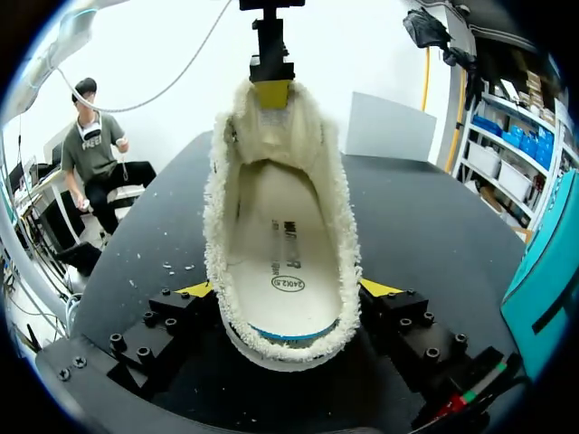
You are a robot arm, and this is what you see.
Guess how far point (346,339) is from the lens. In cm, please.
6.8

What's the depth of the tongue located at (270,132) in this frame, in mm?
137

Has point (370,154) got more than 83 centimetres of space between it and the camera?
No.

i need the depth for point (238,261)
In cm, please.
10.6

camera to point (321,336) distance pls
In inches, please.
2.7

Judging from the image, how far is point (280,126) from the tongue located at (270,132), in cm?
0.9

